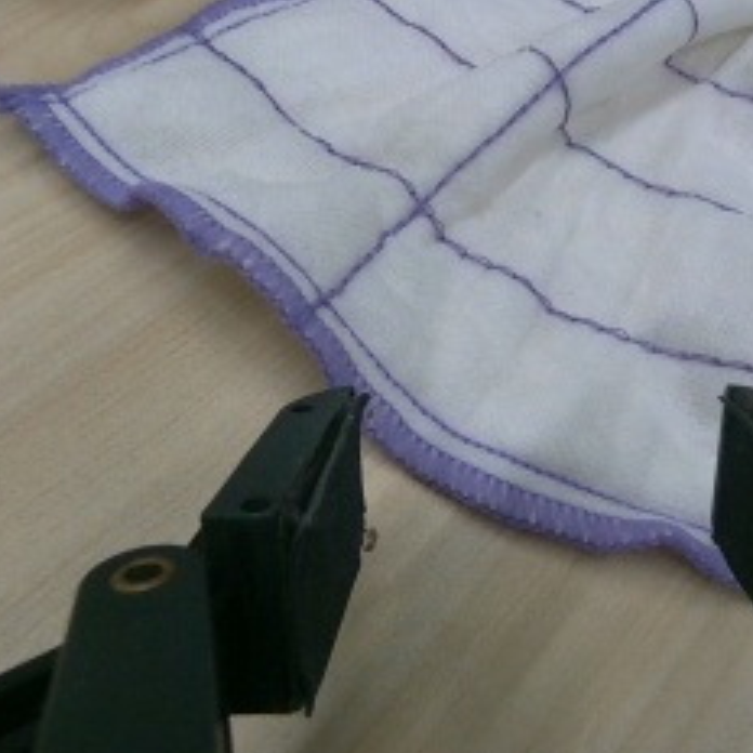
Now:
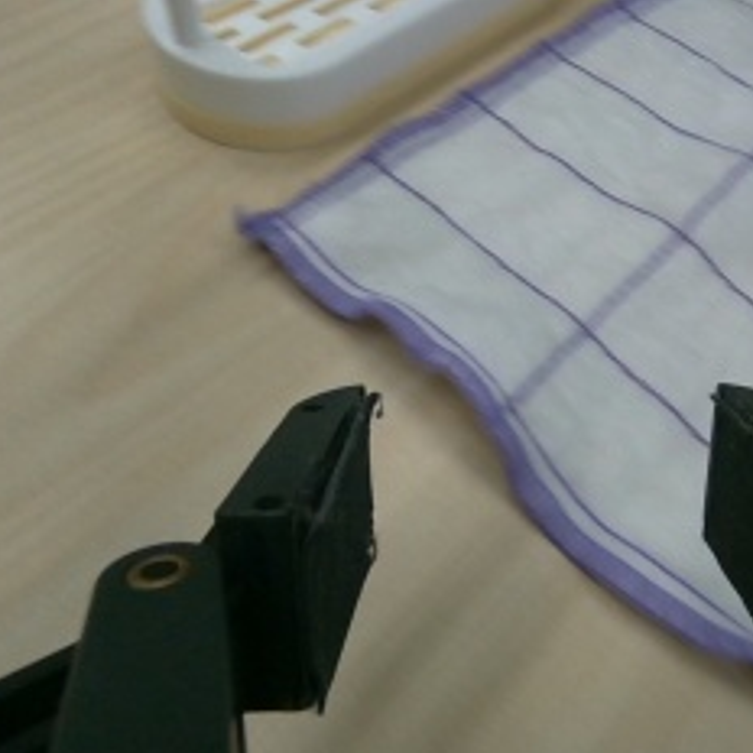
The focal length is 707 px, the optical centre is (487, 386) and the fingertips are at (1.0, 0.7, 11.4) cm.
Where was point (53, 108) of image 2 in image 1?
out of view
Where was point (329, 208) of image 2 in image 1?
[117, 81]
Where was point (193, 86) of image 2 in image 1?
out of view
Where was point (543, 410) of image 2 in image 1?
[368, 304]
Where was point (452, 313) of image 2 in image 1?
[259, 201]
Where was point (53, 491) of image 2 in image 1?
out of view
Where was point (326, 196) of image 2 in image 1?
[120, 70]
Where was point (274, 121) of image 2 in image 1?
out of view
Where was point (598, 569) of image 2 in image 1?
[442, 477]
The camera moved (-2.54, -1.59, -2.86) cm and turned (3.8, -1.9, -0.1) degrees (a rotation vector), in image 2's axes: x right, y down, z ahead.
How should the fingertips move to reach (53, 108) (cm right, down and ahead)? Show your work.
In image 1: out of view, so can't triangulate
Depth by eye ≈ 20.7 cm
Right of the camera = (x - centre x) · depth / focal length = (53 - 487) · 20.7 / 707 = -12.7 cm
Down from the camera = (y - centre y) · depth / focal length = (108 - 386) · 20.7 / 707 = -8.1 cm
From the fingertips = (right, down, depth) - fingertips = (-12.7, -8.1, 20.7) - (1.0, 0.7, 11.4) = (-13.7, -8.8, 9.3) cm
Between the fingers? no
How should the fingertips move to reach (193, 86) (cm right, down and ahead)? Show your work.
In image 1: out of view, so can't triangulate
Depth by eye ≈ 19.6 cm
Right of the camera = (x - centre x) · depth / focal length = (193 - 487) · 19.6 / 707 = -8.2 cm
Down from the camera = (y - centre y) · depth / focal length = (86 - 386) · 19.6 / 707 = -8.3 cm
From the fingertips = (right, down, depth) - fingertips = (-8.2, -8.3, 19.6) - (1.0, 0.7, 11.4) = (-9.2, -9.0, 8.2) cm
Between the fingers? no
